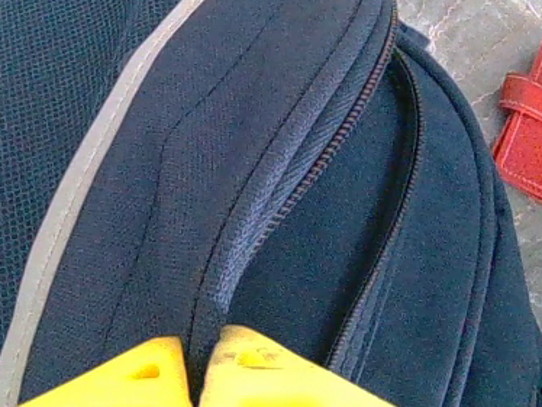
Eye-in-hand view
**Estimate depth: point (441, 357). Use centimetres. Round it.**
20 centimetres

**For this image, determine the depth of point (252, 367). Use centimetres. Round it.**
8 centimetres

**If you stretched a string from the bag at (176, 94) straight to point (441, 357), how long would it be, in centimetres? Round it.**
13 centimetres

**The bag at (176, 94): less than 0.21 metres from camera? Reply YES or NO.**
YES

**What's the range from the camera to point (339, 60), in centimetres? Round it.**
12 centimetres

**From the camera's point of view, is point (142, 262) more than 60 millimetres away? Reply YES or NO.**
YES

